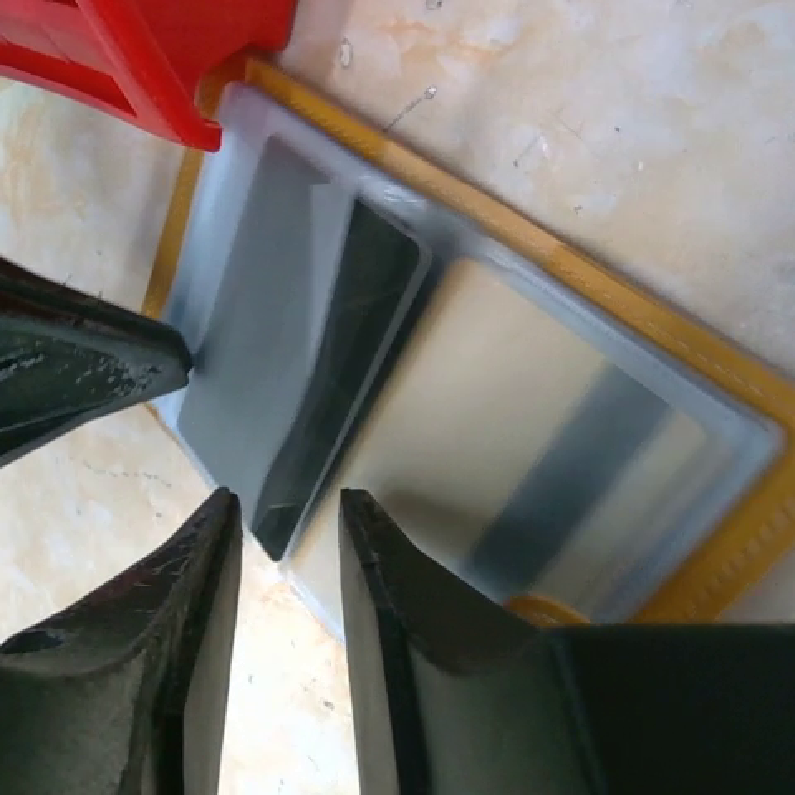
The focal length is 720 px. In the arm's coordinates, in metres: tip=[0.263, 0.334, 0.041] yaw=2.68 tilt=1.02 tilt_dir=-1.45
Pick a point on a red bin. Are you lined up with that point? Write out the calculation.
Red bin: pixel (123, 53)
Spot straight below the gripper: (367, 483)
Gap right in the picture: about -0.021 m
Gap up in the picture: about 0.088 m
Picture right, in the arm's axes = (cos(yaw), sin(yaw)) = (cos(2.68), sin(2.68)) = (-0.895, 0.445)
Picture up, in the arm's axes = (-sin(yaw), cos(yaw)) = (-0.445, -0.895)
Move = gap right * picture right + gap up * picture up = -0.021 * (-0.895, 0.445) + 0.088 * (-0.445, -0.895) = (-0.020, -0.088) m
Target = tip + move = (0.263, 0.334) + (-0.020, -0.088) = (0.243, 0.246) m
Length of the move = sqrt((-0.020)^2 + (-0.088)^2) = 0.090 m
Lined up (within 0.02 m)? 0.090 >= 0.02, so no
